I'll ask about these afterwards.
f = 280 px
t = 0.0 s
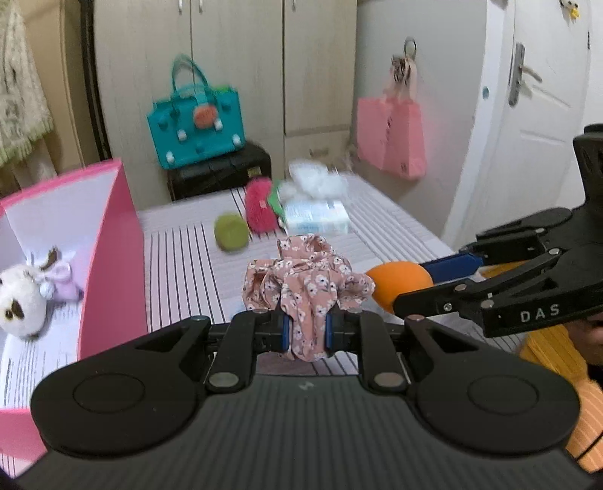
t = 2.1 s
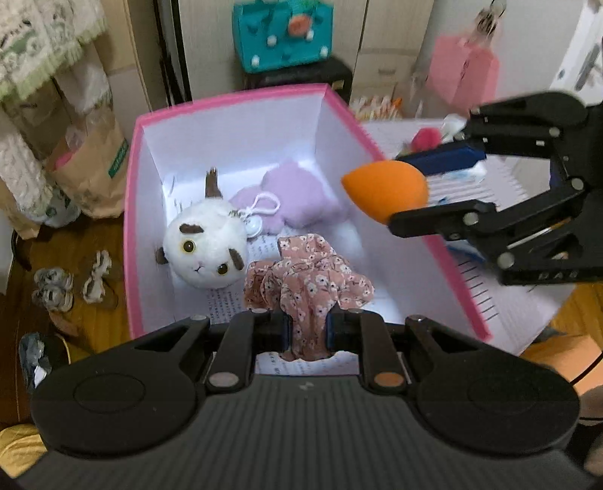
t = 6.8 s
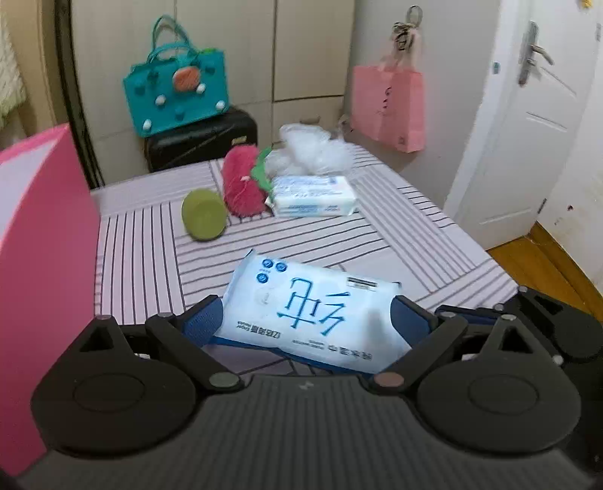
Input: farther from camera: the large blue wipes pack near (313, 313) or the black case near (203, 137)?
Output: The black case.
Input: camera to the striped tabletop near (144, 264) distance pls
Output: 208 millimetres.
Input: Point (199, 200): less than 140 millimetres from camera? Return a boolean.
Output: False
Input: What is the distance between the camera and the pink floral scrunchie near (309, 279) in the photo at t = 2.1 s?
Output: 133 millimetres.
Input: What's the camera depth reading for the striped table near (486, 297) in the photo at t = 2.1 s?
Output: 273 millimetres.
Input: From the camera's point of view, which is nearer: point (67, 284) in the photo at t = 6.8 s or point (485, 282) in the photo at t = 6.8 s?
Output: Point (67, 284) in the photo at t = 6.8 s.
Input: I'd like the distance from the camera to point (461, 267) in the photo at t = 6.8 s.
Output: 234 millimetres.
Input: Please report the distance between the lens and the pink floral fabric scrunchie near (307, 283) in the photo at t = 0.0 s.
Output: 130 millimetres.
